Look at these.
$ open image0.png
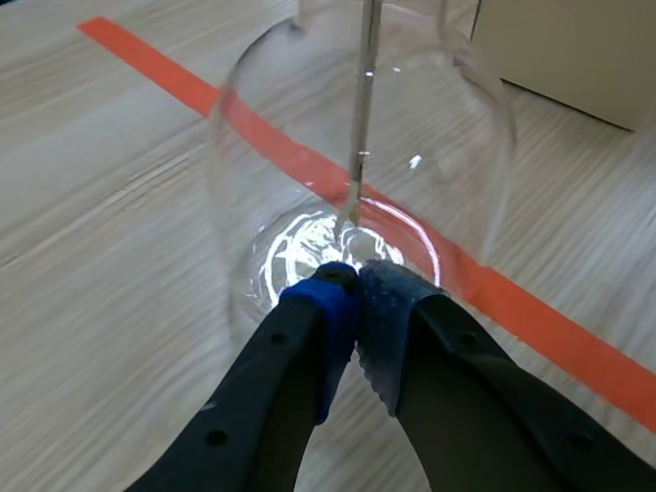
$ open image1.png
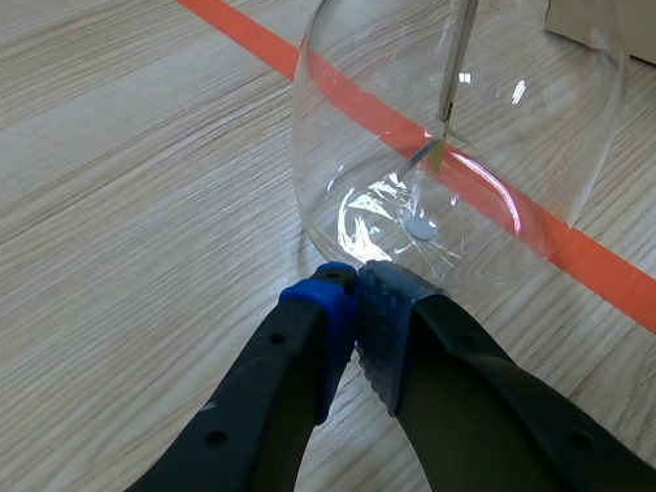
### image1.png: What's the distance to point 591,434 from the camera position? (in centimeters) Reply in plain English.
The estimated depth of point 591,434 from the camera is 7 cm.

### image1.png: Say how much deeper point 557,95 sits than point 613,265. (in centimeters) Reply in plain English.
Compared with point 613,265, point 557,95 is farther from the lens by 6 cm.

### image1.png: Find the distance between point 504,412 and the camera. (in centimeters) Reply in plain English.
Relative to the camera, point 504,412 sits at a depth of 7 cm.

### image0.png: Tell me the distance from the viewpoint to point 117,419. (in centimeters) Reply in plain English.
Point 117,419 has a depth from the camera of 16 cm.

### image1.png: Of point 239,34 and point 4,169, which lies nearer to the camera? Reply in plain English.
Point 239,34 and point 4,169 differ in depth, and the closer of them is point 4,169.

